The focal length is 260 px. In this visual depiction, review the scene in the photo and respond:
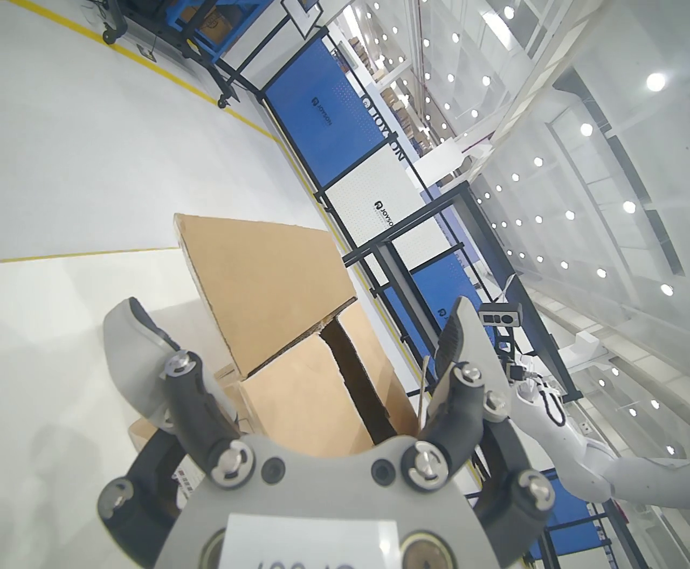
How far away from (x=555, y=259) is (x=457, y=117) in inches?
151.94

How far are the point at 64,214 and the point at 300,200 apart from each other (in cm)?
212.8

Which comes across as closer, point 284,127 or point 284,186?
point 284,186

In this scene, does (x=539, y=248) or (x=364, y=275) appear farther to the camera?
(x=539, y=248)

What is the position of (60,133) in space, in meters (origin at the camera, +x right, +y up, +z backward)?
(-1.095, 0.632, -0.941)

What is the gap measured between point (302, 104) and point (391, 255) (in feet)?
9.516

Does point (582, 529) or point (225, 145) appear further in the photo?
point (582, 529)

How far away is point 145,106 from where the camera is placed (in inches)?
56.87

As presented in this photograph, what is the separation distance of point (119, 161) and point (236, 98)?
1994 millimetres

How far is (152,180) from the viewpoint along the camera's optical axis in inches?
49.27

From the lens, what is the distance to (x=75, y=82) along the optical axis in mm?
1091

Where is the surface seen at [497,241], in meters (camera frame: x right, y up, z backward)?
(0.518, 0.149, -0.784)

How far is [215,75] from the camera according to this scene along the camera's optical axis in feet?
7.519

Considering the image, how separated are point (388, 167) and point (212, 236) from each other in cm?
309.1

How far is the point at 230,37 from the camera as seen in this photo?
2349mm

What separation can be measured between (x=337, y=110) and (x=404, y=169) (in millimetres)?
1069

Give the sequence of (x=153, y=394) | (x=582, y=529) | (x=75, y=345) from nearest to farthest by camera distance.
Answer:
(x=153, y=394) < (x=75, y=345) < (x=582, y=529)

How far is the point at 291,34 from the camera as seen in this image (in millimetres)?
2698

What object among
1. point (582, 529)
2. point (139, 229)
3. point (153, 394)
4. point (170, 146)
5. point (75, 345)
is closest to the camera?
point (153, 394)

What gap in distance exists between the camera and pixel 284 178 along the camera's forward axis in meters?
2.683

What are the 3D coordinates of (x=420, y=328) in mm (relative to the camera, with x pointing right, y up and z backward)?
(327, -144, -933)

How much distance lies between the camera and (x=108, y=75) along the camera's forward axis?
1291 millimetres

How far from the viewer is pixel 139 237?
106.2 centimetres
